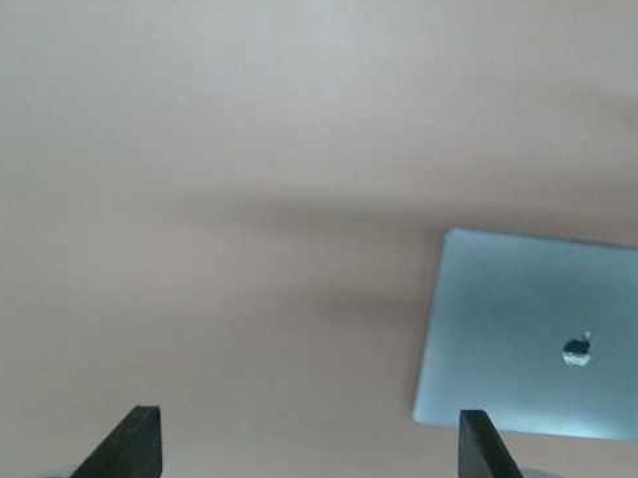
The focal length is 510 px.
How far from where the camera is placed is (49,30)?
17.19 inches

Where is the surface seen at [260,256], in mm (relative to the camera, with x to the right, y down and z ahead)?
(-55, 17, 485)

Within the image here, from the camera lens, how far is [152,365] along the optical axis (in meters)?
0.516

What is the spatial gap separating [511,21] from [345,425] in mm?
420

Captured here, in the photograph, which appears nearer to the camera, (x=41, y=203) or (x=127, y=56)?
(x=127, y=56)

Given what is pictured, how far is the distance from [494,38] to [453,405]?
14.04 inches

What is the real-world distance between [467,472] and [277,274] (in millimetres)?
362

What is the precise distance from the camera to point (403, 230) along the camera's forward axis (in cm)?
47.5

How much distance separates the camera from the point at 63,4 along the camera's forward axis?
43.1 cm

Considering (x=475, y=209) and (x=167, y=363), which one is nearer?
(x=475, y=209)

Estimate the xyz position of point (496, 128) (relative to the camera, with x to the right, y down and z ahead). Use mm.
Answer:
(161, -100, 449)

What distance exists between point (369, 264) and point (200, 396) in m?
0.220

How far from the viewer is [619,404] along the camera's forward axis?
51.1cm

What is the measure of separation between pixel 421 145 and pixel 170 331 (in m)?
0.300

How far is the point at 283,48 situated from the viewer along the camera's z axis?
43.5 centimetres

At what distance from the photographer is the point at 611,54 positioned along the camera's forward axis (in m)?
0.428

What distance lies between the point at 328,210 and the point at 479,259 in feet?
0.492

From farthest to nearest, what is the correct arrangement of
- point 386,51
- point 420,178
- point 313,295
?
point 313,295, point 420,178, point 386,51

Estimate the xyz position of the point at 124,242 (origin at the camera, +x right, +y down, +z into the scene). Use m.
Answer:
(-0.182, 0.003, 0.484)

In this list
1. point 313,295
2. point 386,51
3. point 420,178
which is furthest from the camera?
point 313,295

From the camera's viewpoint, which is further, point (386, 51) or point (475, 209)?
point (475, 209)

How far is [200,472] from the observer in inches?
21.51

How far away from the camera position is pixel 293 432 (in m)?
0.532
